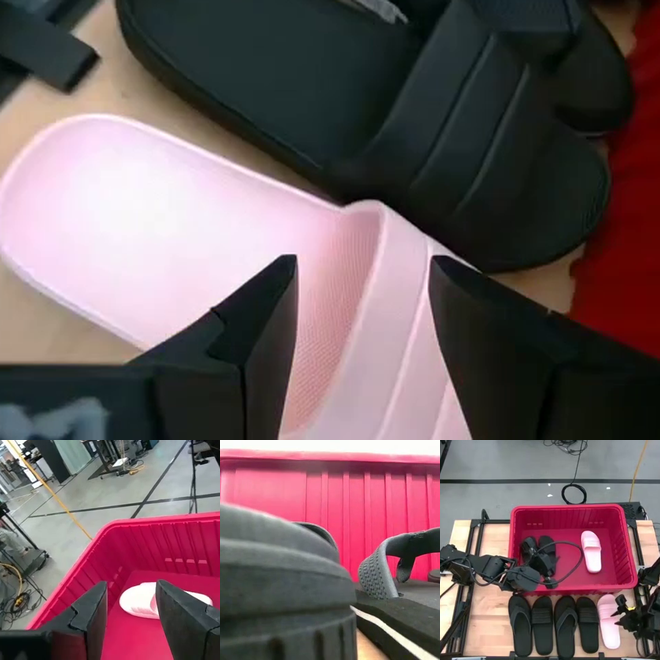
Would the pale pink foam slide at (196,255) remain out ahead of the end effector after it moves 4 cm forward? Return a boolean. True
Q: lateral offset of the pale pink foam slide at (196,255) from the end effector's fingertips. Maybe 6.5 cm left.
